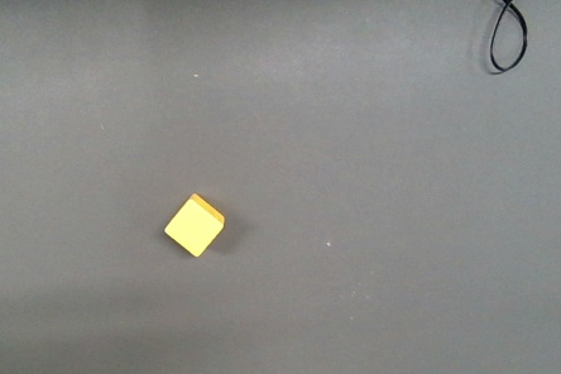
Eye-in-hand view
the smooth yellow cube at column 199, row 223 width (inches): 2.0
